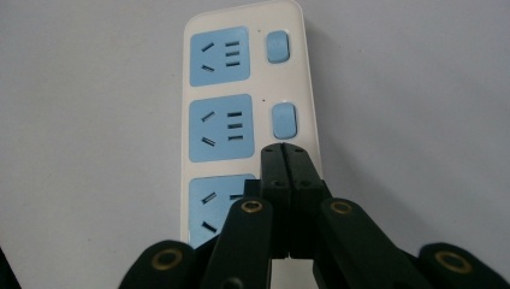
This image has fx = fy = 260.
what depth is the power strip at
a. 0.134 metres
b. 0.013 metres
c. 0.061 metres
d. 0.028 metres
a
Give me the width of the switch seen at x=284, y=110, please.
0.011 metres.
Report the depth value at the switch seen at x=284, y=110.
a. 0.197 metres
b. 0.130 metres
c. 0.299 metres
b
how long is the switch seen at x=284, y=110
0.018 metres.
